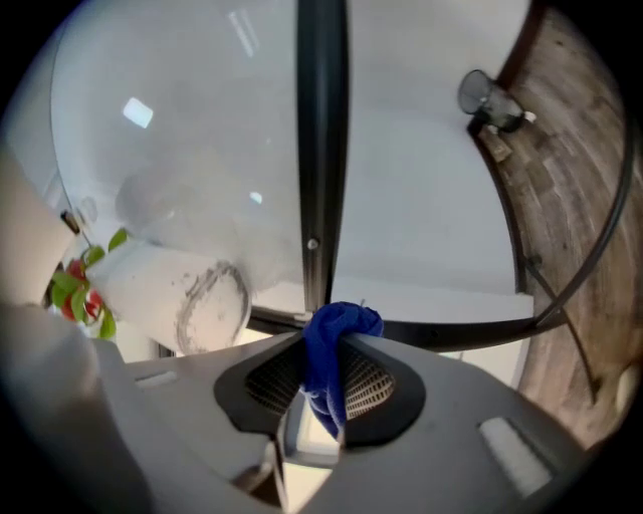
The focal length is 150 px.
estimated depth of the cloth at (336, 327) = 4.0 inches
point (330, 381) depth estimate = 3.6 inches
lens-to-point (342, 380) distance = 3.7 inches
